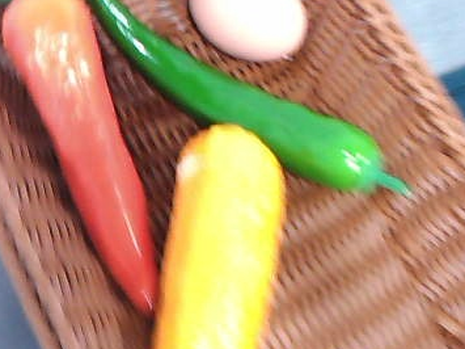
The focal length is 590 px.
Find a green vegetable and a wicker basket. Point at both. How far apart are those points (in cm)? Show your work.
Green vegetable: at (322, 148), depth ≈ 27.6 cm
Wicker basket: at (406, 299), depth ≈ 29.5 cm
Offset in the image plane ≈ 8.3 cm
Depth offset = 29.5 - 27.6 = 1.9 cm
Total distance = √(offset in the image plane² + depth offset²) = √(8.3² + 1.9²) = 8.5 cm
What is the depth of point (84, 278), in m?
0.25
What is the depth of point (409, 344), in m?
0.29
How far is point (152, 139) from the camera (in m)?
0.30
